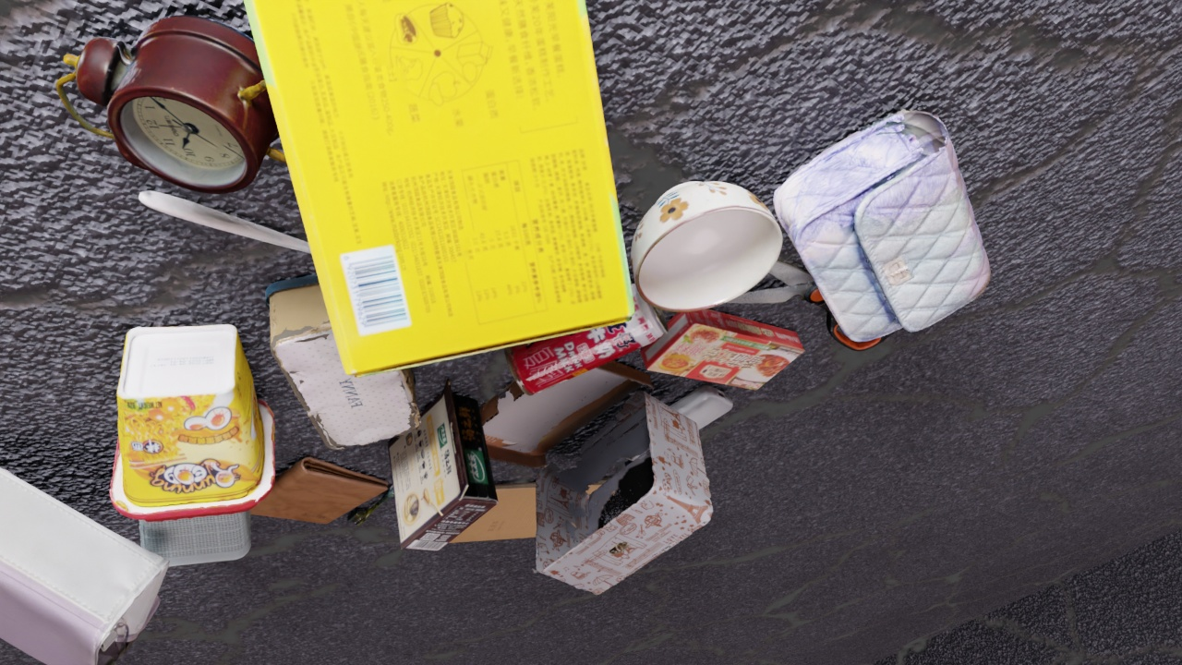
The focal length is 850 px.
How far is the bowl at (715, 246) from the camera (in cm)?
64.0
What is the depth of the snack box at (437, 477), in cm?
78.4
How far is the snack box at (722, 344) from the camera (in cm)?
82.0
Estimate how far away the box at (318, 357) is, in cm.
66.9
